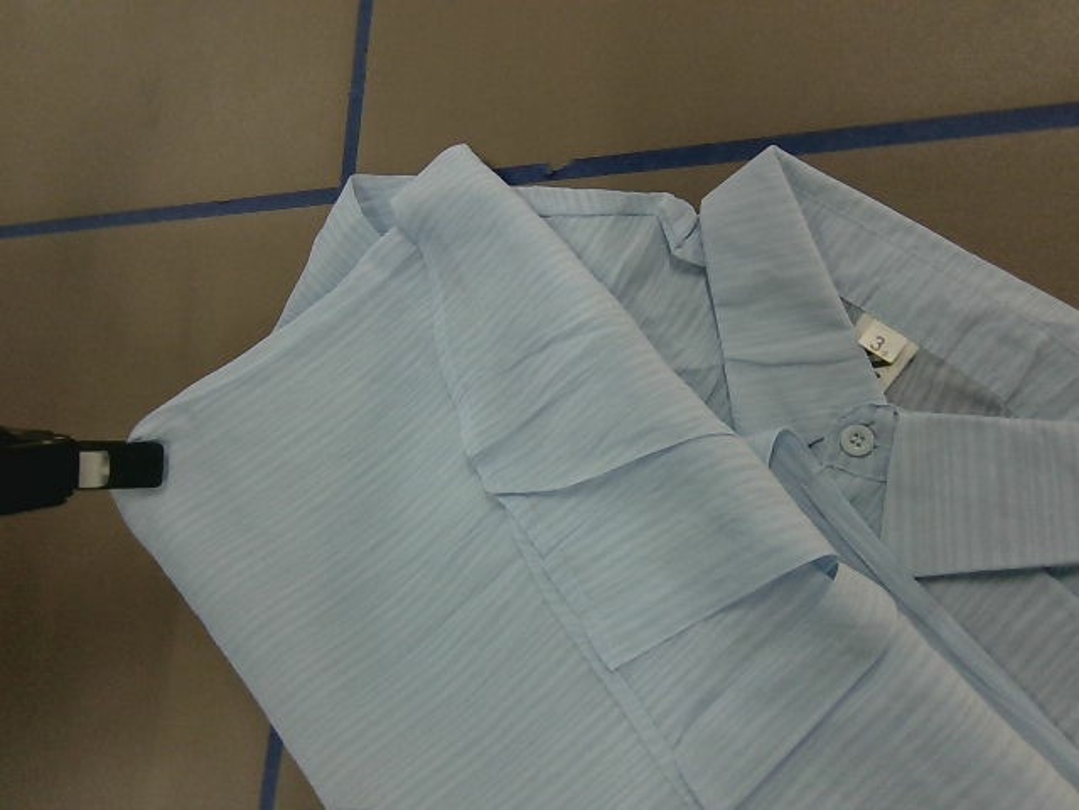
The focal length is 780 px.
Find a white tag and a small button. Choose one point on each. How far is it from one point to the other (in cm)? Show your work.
White tag: pixel (889, 350), depth ~ 31.0 cm
Small button: pixel (855, 439), depth ~ 31.0 cm
Offset in the image plane ~ 3.8 cm
Depth offset = 31.0 - 31.0 = 0.0 cm
Total distance = sqrt(offset in the image plane**2 + depth offset**2) = sqrt(3.8**2 + 0.0**2) = 3.8 cm
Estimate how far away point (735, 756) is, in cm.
30.7
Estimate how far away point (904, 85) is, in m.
0.32
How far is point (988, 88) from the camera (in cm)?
31.0
